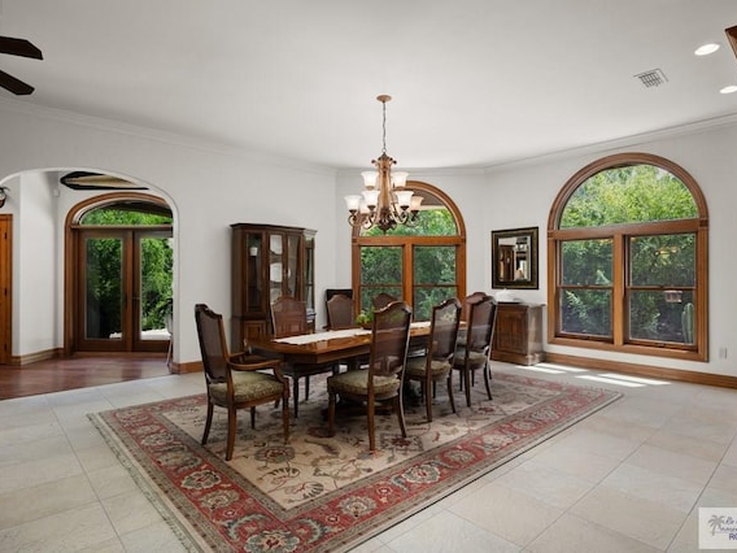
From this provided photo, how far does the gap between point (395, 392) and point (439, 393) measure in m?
1.45

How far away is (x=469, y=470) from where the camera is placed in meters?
2.77

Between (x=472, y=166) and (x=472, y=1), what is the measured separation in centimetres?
437

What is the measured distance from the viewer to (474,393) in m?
4.61

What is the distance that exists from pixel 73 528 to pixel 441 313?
8.77 feet

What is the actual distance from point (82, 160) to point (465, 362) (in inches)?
180

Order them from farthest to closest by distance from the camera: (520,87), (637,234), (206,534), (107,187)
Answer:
1. (107,187)
2. (637,234)
3. (520,87)
4. (206,534)

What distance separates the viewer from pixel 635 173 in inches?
222

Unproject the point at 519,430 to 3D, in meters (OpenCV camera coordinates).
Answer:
(1.21, 1.23, 3.49)

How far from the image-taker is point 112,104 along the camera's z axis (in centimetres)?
451

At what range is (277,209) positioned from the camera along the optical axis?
21.6 ft

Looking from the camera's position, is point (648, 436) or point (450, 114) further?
point (450, 114)

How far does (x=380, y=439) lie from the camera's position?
3315 mm

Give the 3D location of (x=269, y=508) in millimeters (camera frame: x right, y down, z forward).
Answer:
(-525, 1229, 2357)

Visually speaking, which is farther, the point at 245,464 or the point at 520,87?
the point at 520,87

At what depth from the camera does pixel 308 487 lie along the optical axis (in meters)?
2.58

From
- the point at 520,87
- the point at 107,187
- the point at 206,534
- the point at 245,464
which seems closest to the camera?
the point at 206,534

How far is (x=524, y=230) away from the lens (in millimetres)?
6571

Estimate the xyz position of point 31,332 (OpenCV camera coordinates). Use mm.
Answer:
(-4869, 817, 6525)

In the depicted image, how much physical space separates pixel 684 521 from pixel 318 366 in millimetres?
2554

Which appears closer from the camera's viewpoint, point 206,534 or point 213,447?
point 206,534

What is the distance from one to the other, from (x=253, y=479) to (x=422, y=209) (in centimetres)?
536

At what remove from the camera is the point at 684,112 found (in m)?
4.59
